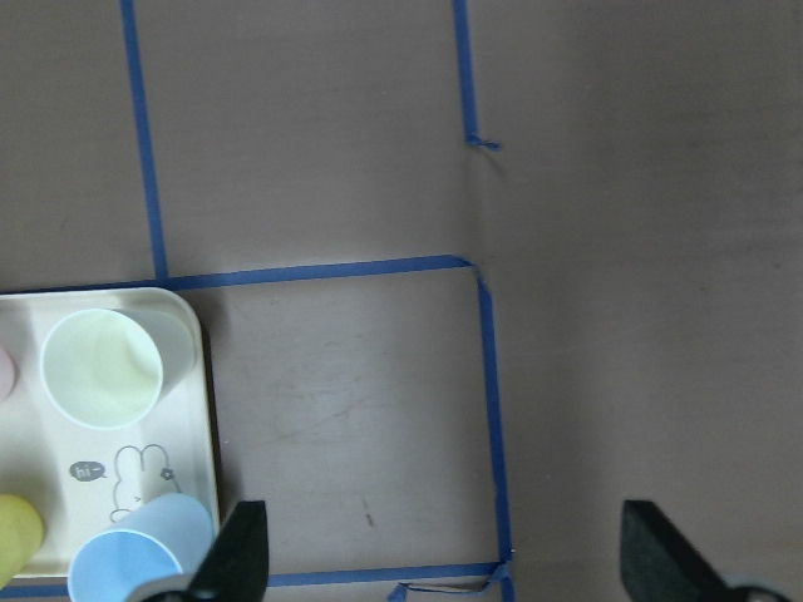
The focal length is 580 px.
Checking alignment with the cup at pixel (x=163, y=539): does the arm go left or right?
left

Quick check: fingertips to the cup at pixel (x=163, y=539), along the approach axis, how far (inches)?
8.0

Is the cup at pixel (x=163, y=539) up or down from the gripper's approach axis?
down

